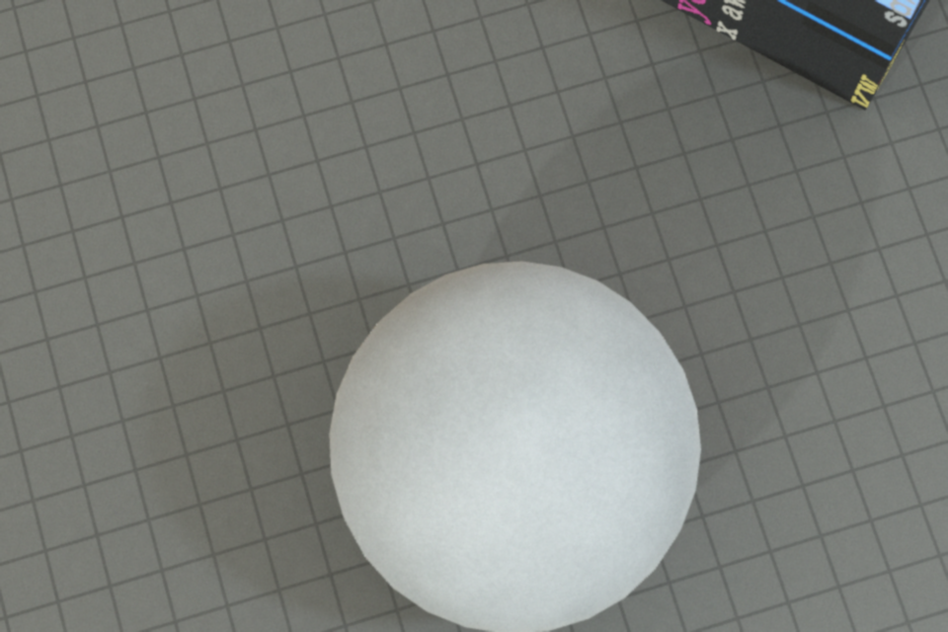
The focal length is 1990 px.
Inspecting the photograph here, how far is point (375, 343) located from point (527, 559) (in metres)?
0.047

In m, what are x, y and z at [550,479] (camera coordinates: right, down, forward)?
(0.013, 0.027, 0.327)

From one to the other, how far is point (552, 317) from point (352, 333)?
74mm

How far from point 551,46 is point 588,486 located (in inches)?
4.83

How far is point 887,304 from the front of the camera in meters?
0.401

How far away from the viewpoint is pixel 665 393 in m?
0.340

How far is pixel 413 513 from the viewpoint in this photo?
33.3 cm

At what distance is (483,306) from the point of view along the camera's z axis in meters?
0.338

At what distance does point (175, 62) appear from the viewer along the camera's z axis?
417 millimetres

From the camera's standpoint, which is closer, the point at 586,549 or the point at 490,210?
the point at 586,549

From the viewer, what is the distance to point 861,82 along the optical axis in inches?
15.80

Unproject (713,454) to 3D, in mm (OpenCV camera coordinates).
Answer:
(47, 27, 393)

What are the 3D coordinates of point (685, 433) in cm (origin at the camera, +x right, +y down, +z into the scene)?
(3.7, 2.0, 34.4)

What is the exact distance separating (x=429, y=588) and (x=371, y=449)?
2.6 centimetres

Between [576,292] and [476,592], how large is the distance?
0.178 ft

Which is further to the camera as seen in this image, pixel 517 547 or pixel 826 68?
pixel 826 68

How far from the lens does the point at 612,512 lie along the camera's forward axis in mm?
331

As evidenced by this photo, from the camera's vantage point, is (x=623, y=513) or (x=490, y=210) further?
(x=490, y=210)

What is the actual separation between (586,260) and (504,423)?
0.085 m

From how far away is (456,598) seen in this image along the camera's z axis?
1.114 feet

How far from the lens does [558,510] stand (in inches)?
12.90
